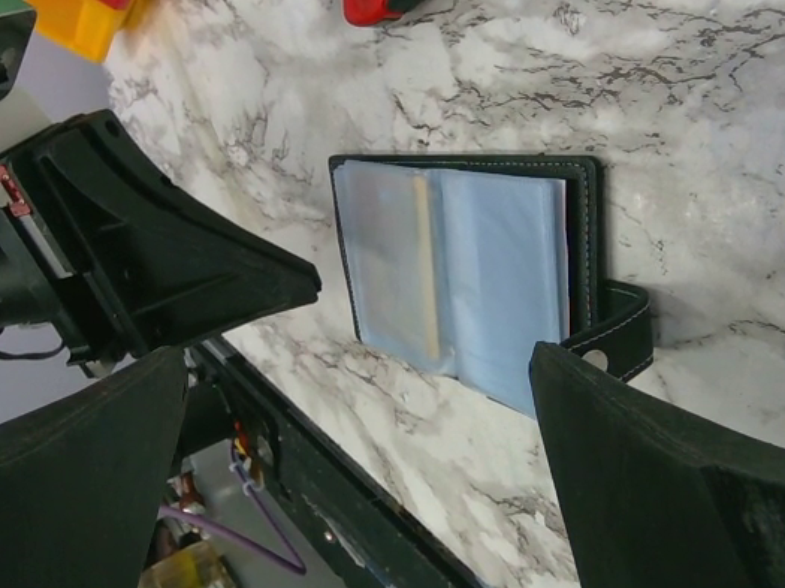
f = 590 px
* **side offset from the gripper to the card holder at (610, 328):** 7.1cm to the right
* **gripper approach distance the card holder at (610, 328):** 1.4cm
